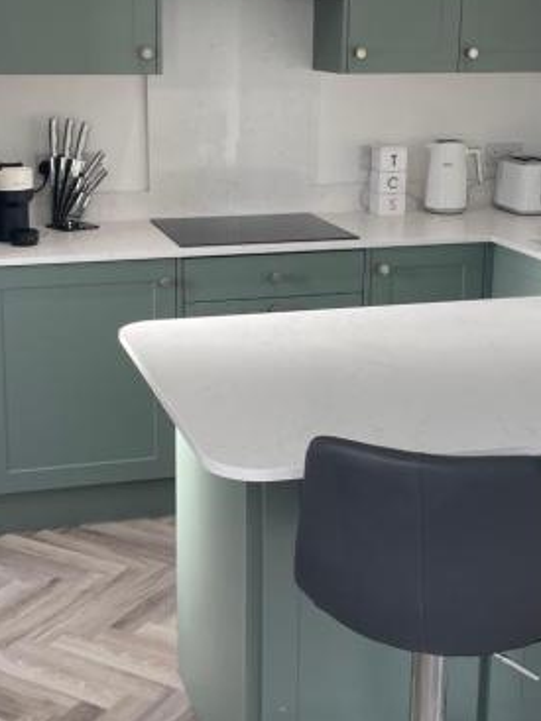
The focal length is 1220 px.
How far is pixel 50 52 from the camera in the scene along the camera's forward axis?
384cm

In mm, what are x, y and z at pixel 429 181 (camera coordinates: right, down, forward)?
(603, -679, 4597)

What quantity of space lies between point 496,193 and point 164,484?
175 cm

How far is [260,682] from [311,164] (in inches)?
102

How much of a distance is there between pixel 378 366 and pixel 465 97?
248 cm

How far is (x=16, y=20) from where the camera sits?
3.78m

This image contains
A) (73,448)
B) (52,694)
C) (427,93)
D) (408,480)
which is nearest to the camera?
(408,480)

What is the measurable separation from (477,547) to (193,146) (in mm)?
2856

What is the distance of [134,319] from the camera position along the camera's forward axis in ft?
12.8

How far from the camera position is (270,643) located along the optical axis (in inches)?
94.6

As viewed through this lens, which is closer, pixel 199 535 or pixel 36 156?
pixel 199 535

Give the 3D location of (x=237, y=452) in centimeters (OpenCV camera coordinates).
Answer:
(-6, 15, 202)

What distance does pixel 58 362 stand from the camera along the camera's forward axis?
388cm

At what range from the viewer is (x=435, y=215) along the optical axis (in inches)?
181

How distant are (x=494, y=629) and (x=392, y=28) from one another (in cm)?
278

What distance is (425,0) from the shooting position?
13.7 ft

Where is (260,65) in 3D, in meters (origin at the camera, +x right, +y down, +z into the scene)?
(-0.04, -1.09, 4.44)

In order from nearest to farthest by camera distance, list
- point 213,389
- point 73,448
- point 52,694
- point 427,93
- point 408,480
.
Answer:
point 408,480
point 213,389
point 52,694
point 73,448
point 427,93

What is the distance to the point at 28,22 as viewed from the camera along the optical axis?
3.79 meters

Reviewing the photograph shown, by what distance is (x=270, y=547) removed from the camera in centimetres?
235

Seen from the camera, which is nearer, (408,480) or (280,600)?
(408,480)

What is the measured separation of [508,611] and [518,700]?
2.72 feet

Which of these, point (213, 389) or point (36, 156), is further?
point (36, 156)
